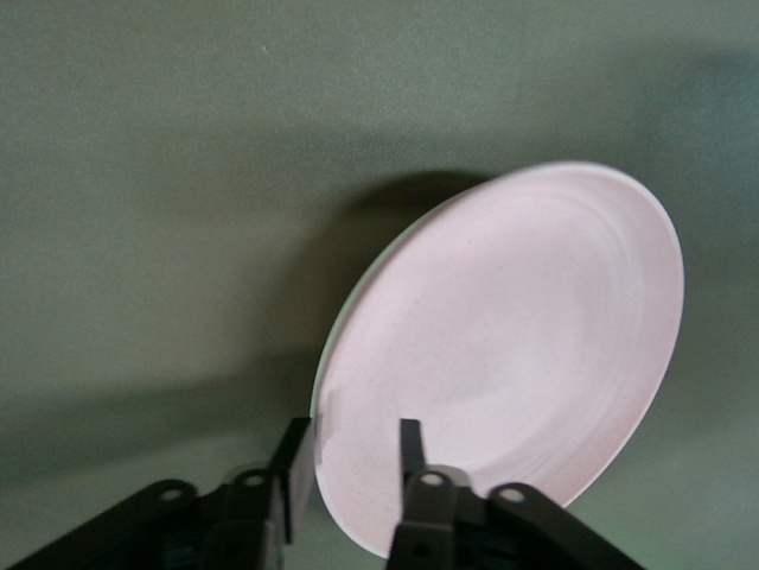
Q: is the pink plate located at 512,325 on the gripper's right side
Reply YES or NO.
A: YES
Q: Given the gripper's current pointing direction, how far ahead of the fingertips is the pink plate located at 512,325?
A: Around 63 millimeters
